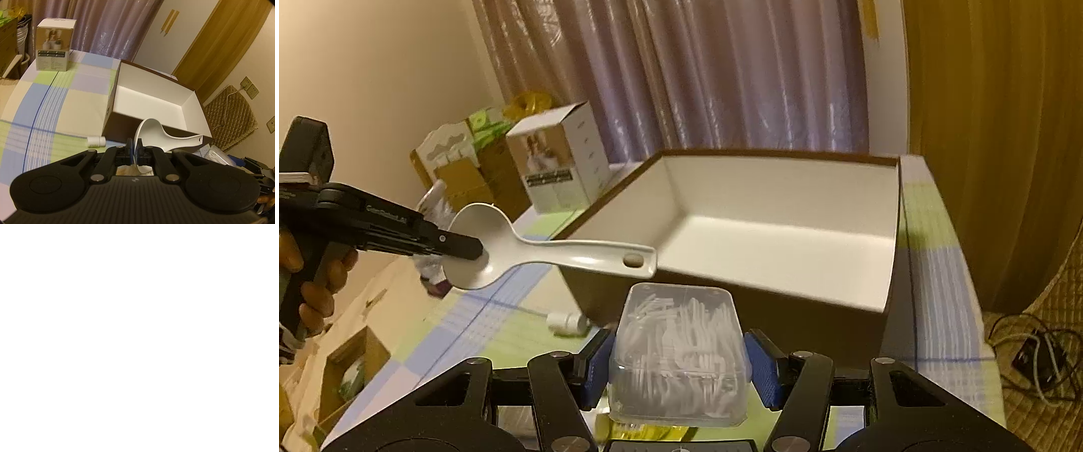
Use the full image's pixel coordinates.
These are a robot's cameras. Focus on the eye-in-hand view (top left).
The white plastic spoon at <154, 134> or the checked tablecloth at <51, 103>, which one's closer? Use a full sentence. Comparing the checked tablecloth at <51, 103> and the white plastic spoon at <154, 134>, the smaller distance from the camera belongs to the white plastic spoon.
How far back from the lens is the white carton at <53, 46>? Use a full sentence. The distance between the lens and the white carton at <53, 46> is 330 millimetres.
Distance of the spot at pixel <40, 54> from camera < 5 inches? No
